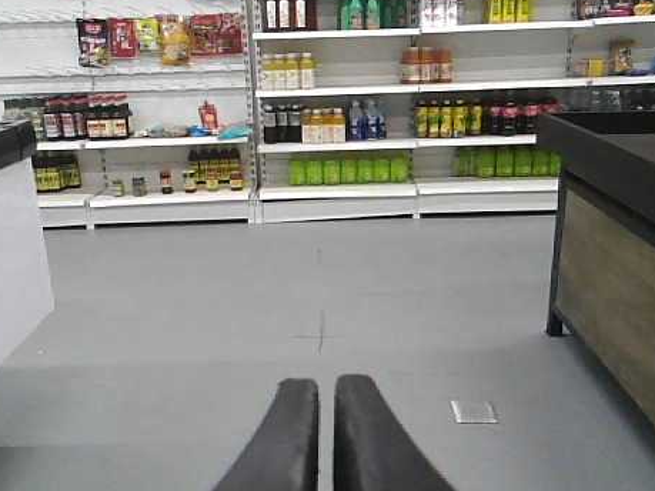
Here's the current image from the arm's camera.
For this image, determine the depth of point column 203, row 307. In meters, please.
2.78 m, roughly.
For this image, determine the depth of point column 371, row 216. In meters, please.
3.94 m, roughly.
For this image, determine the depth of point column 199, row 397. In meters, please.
2.09 m, roughly.
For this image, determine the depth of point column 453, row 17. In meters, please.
3.78 m, roughly.
